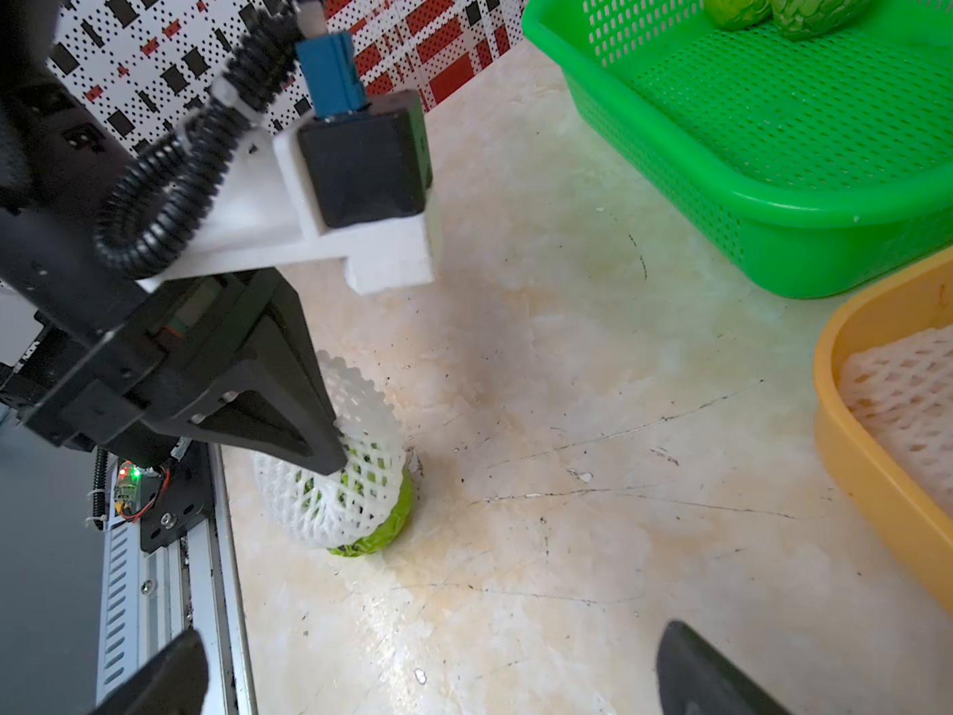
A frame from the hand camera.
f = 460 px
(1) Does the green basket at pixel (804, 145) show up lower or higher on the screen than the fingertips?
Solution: In the image, the green basket at pixel (804, 145) appears higher than the fingertips.
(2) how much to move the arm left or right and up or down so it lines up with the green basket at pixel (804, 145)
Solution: 10.5 in to the right and 3.7 in up to line up with the green basket at pixel (804, 145).
